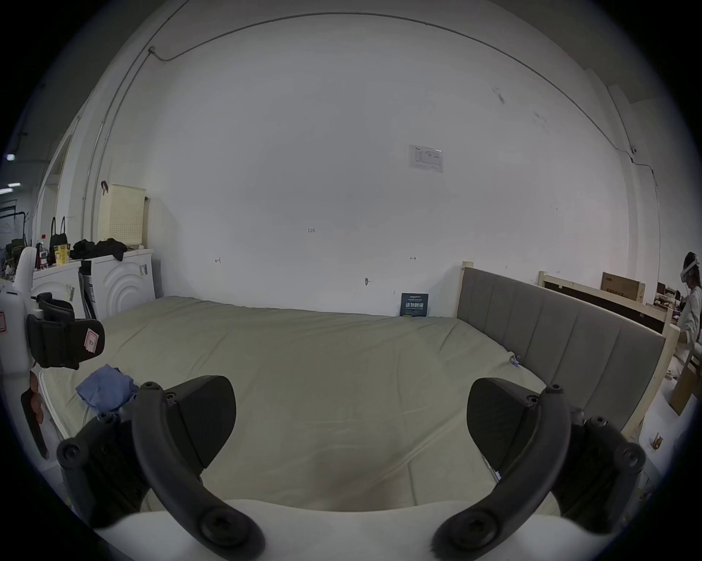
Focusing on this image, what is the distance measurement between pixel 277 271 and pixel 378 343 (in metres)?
0.758

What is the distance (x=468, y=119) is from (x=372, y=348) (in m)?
1.614

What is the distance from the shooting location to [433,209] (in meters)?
1.158

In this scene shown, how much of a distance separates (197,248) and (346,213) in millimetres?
1059

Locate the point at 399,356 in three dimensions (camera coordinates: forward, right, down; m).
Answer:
(0.719, 0.177, 0.278)

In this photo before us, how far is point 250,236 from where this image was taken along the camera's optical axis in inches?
46.39

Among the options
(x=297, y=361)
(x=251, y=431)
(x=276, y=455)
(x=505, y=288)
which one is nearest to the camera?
(x=276, y=455)

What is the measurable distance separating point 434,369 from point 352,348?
1.015 feet

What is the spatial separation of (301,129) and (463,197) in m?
1.114

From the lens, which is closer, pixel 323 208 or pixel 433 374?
pixel 433 374

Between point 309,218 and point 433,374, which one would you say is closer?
point 433,374

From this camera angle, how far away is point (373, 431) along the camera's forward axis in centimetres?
38.7

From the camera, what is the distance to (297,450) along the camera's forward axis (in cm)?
32.0

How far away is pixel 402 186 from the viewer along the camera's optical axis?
113.3cm

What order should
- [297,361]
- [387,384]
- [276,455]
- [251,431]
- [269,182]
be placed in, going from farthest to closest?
[269,182], [297,361], [387,384], [251,431], [276,455]

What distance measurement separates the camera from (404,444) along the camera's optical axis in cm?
34.7

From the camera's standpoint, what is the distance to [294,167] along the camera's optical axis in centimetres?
110.6

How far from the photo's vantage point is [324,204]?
1.153 meters

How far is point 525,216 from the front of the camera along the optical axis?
3.787 ft

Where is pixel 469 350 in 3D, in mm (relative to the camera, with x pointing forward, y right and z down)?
(707, 469, 278)

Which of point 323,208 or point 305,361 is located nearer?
point 305,361

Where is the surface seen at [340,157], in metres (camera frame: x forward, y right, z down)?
(1.099, -0.064, -0.738)

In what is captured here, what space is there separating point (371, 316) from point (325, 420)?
76.6 cm
